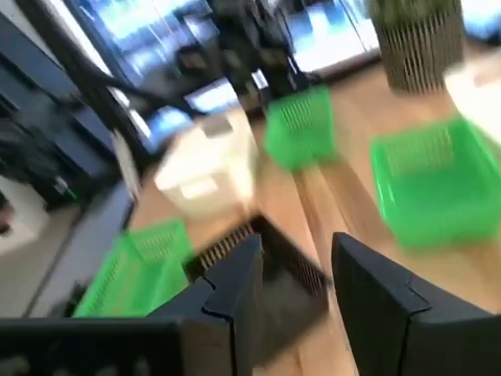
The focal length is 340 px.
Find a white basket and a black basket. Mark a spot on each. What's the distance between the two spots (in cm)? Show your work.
White basket: pixel (205, 177), depth ≈ 47.5 cm
Black basket: pixel (421, 45), depth ≈ 52.2 cm
Offset in the image plane ≈ 38.6 cm
Depth offset = 52.2 - 47.5 = 4.7 cm
Straight-line distance = √(offset in the image plane² + depth offset²) = √(38.6² + 4.7²) = 38.9 cm
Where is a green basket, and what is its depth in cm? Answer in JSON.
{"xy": [446, 191], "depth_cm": 38.7}
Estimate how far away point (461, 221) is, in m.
0.31
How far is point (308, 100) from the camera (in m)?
0.59
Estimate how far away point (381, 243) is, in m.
0.37
